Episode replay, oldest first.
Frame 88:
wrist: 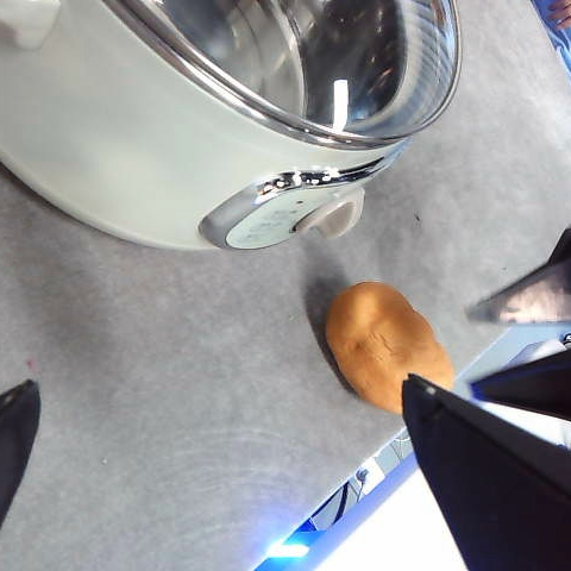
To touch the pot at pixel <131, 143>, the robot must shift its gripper 0.034 m left, 0.051 m up and 0.096 m forward.
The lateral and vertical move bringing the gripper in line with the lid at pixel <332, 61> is 0.068 m right and 0.085 m up.
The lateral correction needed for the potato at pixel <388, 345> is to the right.
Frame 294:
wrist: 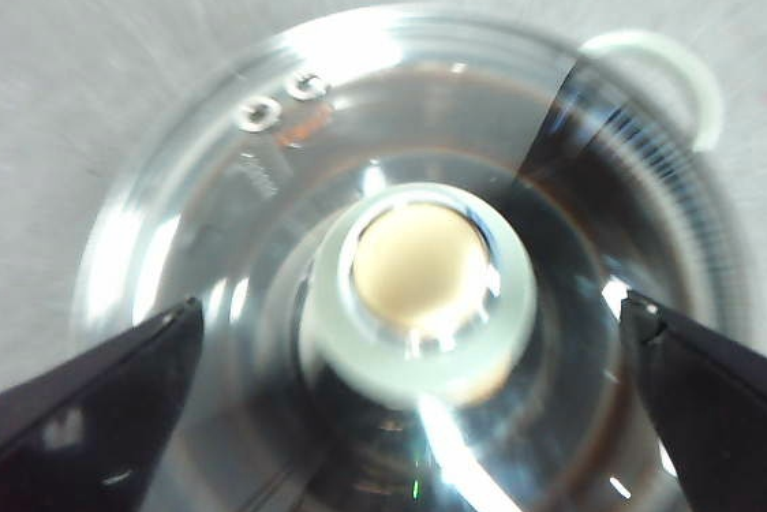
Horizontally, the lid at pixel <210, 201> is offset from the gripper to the left.
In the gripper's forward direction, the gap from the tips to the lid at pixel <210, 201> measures 0.123 m.
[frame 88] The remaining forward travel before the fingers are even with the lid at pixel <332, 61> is 0.248 m.
